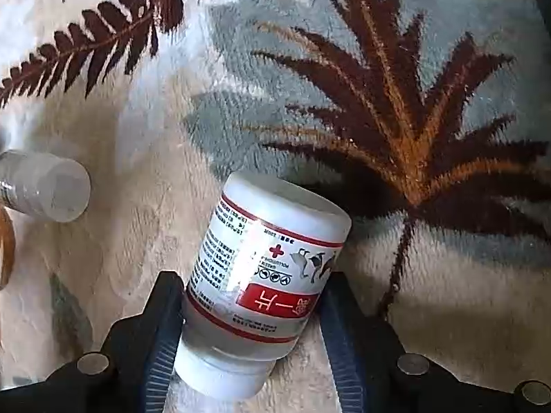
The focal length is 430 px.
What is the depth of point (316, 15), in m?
0.14
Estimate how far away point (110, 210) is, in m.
0.18
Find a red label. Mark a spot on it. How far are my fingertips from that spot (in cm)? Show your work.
Where the fingertips would meet: pixel (252, 302), depth ≈ 12.9 cm
Red label: pixel (266, 284), depth ≈ 9.8 cm
Ahead = object depth - fingertip depth = 9.8 - 12.9 = -3.1 cm
Right of the fingertips ≈ 0.3 cm
Down from the fingertips ≈ -1.3 cm
Straight-line distance = √(ahead² + right² + down²) = √((-3.1)² + 0.3² + (-1.3)²) = 3.4 cm
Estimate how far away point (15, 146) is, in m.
0.24
